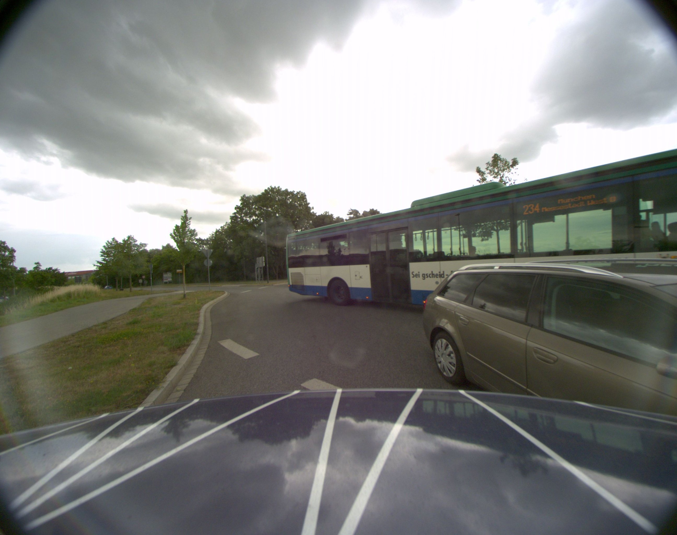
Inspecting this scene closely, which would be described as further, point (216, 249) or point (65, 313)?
point (216, 249)

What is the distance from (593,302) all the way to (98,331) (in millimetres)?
9908

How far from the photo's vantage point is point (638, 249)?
3856 millimetres

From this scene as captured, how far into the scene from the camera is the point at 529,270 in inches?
181

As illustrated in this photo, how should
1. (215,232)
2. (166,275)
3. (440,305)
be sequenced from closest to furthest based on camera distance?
(440,305)
(215,232)
(166,275)

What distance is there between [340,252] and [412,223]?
3.55 meters

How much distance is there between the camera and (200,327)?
22.6 ft

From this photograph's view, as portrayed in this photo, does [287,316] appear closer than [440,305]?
No

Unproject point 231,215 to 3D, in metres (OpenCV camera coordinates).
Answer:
(-19.38, -9.71, 42.50)

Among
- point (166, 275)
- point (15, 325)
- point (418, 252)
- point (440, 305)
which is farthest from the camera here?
point (166, 275)

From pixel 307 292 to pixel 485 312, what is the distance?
7826 millimetres

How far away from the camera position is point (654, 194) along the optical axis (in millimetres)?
3493

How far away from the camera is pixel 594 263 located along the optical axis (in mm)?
4016

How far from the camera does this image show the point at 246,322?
755cm

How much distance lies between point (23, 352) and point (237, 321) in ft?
14.6

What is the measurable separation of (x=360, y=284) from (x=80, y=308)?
17.0 metres

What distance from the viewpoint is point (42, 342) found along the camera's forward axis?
614 centimetres

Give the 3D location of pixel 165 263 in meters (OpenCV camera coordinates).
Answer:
(-47.72, -1.72, 65.19)

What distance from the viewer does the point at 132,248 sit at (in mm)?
25498

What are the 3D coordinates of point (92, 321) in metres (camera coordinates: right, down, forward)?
(-9.19, 1.89, 8.83)

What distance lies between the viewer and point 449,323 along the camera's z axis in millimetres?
2791

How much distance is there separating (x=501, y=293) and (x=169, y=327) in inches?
318

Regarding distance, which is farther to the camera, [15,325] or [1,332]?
[15,325]
